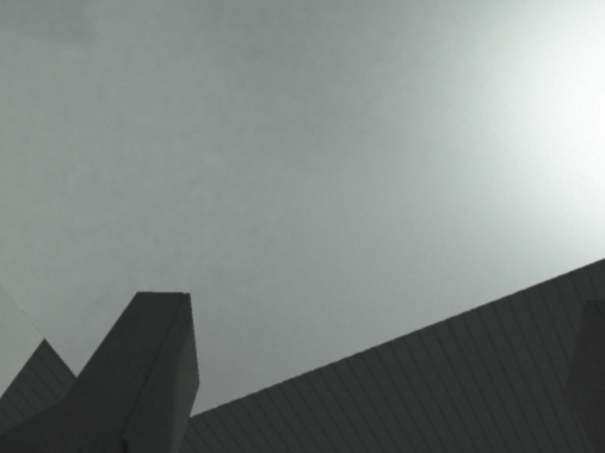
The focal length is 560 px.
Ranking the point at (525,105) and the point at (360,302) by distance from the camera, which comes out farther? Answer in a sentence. I'd go with the point at (360,302).
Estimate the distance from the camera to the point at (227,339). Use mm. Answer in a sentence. It's 312 millimetres away.
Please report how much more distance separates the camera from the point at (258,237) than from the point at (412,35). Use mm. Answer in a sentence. That's about 46 millimetres.
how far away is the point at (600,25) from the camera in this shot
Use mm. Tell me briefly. 232 millimetres.
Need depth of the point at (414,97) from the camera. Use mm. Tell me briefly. Depth: 249 millimetres.
